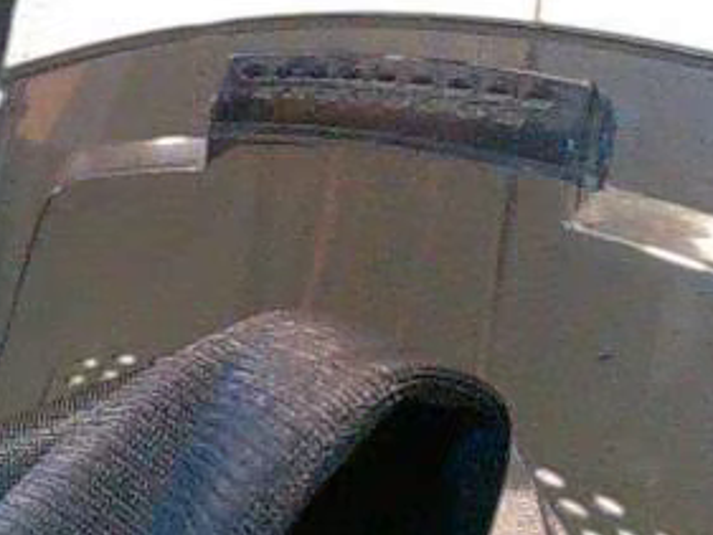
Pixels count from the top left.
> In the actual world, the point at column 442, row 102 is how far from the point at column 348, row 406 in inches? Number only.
11.8
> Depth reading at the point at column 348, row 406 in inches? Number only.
2.7
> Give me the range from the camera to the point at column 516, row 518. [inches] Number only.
3.1
